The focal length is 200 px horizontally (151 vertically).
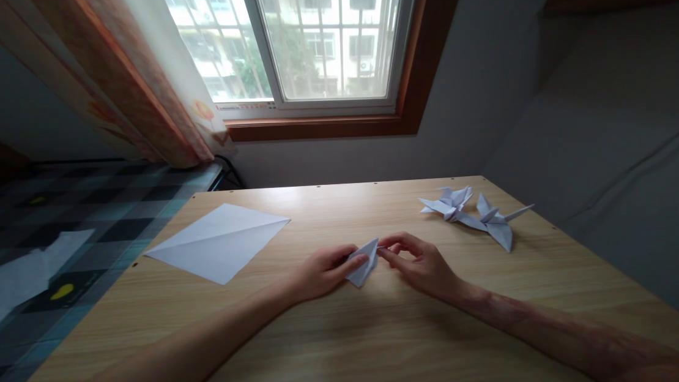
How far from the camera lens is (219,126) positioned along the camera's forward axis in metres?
0.909

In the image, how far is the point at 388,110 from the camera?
1.049 m

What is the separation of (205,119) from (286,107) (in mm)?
350

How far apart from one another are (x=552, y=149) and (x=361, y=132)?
1174 mm

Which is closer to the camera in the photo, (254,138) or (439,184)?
(439,184)

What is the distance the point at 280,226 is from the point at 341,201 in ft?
0.578

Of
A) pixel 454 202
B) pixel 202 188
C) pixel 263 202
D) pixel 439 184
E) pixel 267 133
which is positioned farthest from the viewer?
pixel 267 133

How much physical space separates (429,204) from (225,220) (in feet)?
1.641

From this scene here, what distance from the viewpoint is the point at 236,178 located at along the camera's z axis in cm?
111.1

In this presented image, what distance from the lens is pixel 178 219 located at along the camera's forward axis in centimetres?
48.2

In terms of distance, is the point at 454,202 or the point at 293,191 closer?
the point at 454,202

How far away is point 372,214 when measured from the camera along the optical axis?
47.7 centimetres

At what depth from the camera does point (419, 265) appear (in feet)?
0.922

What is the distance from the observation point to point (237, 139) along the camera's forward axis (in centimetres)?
102.4

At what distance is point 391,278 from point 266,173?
1055mm

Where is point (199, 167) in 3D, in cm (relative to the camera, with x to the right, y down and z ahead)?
(-62.2, -13.4, 91.0)

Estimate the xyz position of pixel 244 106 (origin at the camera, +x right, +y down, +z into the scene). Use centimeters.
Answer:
(-44.8, -52.5, 98.5)

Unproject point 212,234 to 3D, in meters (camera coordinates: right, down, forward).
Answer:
(-0.279, 0.129, 0.432)

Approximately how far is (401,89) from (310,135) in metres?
0.508

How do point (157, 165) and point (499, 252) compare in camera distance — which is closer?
point (499, 252)

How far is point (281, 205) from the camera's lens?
0.524 m

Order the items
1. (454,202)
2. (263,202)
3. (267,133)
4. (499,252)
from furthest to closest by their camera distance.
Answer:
1. (267,133)
2. (263,202)
3. (454,202)
4. (499,252)

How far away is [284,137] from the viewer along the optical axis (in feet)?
3.417
